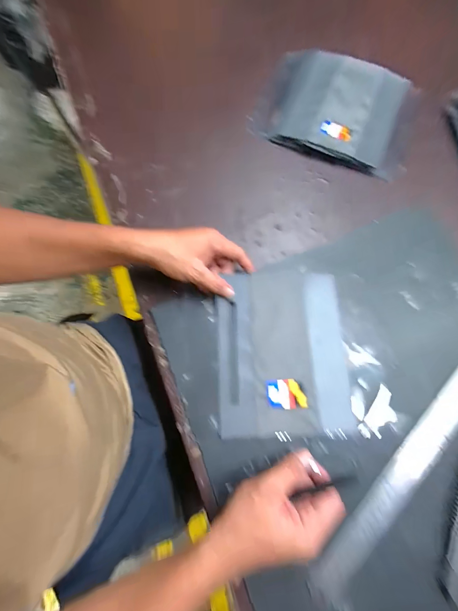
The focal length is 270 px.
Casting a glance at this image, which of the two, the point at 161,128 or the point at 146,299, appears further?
the point at 161,128

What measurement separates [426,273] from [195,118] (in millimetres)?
1068

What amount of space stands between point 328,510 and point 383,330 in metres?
0.24

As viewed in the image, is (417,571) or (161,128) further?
(161,128)

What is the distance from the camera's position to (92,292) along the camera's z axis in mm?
1237

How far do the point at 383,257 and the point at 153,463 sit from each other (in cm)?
46.0

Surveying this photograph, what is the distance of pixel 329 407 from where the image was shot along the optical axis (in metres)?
0.35

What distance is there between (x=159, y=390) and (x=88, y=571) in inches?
9.12

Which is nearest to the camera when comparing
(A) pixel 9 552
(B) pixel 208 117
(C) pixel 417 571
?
(A) pixel 9 552

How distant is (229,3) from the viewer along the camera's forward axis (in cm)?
71.2

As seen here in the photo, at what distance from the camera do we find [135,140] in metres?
1.23

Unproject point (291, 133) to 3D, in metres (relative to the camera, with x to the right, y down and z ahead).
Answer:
(0.114, -0.308, 0.482)

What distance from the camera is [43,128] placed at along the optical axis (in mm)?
1464

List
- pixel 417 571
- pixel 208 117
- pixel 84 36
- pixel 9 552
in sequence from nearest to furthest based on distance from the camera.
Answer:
pixel 9 552
pixel 417 571
pixel 84 36
pixel 208 117

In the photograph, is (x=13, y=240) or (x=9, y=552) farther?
(x=13, y=240)

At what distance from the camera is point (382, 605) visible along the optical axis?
287 millimetres

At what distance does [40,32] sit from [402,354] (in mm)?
1132

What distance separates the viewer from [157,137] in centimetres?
122.3

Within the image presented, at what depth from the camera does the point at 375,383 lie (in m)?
0.36

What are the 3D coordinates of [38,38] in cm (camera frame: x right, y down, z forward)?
(-51.0, -71.4, 73.0)

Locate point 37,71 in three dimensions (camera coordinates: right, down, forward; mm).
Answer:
(-571, -697, 814)

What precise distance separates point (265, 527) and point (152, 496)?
0.21 meters

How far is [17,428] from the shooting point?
22.6cm
